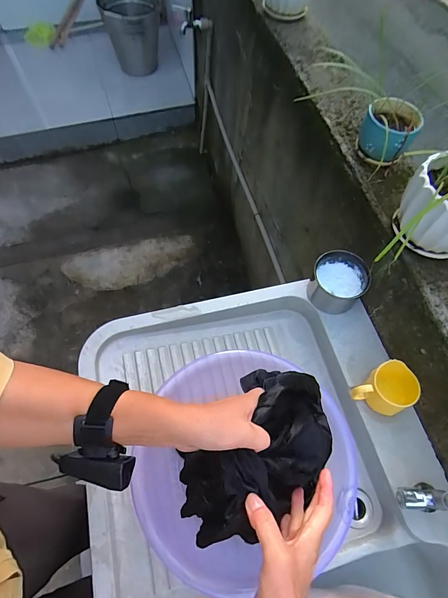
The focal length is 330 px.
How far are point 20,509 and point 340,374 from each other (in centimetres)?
62.5

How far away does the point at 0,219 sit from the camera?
1.74 meters

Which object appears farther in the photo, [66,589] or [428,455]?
[66,589]

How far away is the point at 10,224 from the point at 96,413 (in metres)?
1.73

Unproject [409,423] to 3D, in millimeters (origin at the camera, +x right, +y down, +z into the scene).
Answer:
(332, 222, 574)

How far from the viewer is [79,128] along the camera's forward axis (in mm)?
1678

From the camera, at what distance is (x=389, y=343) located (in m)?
0.63

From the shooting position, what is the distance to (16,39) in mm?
1866

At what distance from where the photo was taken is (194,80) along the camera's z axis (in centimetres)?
176.0

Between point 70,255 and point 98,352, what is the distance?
113.8 cm

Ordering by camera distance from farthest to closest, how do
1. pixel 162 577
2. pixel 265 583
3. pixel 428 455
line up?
pixel 428 455
pixel 162 577
pixel 265 583

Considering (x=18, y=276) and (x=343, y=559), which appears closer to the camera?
(x=343, y=559)

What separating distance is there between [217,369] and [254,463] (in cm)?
19.4

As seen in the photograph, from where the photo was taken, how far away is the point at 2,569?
356mm

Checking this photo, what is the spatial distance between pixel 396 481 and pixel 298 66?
91.0cm

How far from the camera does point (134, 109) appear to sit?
1900 mm

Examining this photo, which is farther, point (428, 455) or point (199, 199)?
point (199, 199)

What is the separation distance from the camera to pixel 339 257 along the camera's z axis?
0.67 metres

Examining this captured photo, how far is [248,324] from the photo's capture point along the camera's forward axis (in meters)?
0.76

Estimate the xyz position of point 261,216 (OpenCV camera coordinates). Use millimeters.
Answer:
(137, -298, 1209)

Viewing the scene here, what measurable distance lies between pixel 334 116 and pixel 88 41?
183.1cm

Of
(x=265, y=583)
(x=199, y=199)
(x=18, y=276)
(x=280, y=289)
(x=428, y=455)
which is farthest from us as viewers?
(x=199, y=199)

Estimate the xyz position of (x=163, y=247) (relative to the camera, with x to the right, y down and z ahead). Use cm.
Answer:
(-29.8, -25.3, 165.4)
